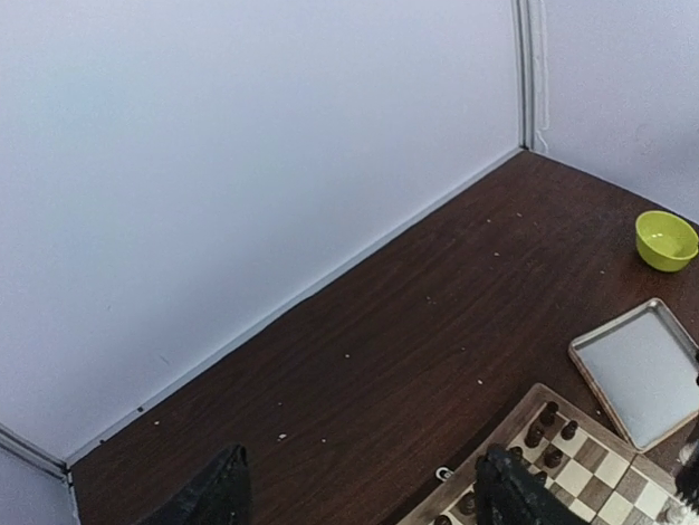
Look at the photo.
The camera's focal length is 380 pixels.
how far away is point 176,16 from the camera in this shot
Estimated at 0.335 metres.
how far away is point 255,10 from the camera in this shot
Estimated at 0.382 metres.
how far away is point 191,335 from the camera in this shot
Estimated at 0.535 metres.
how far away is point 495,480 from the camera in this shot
Estimated at 0.075 metres.
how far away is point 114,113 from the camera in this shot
Estimated at 0.347 metres.
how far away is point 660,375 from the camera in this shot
Estimated at 0.340 metres.
